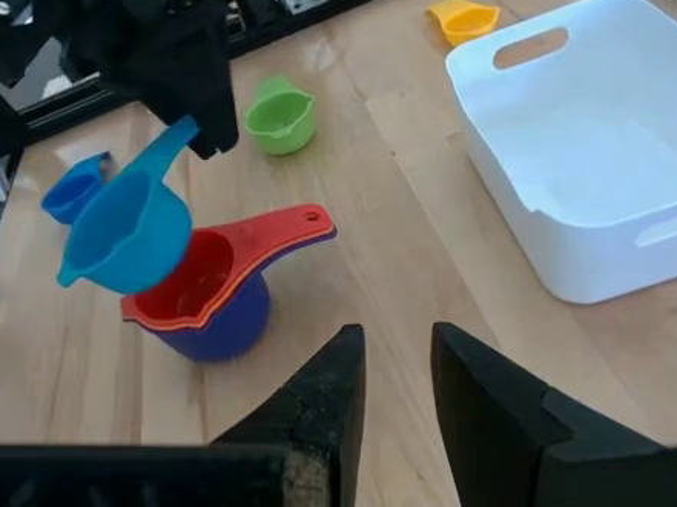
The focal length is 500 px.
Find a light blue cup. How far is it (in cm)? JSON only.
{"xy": [131, 231], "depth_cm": 28.4}
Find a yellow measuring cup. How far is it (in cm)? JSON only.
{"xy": [468, 19], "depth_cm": 50.0}
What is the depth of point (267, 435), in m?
0.06
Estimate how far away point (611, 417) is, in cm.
24.7
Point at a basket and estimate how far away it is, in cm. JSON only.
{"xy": [645, 149], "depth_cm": 34.5}
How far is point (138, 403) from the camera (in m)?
0.33
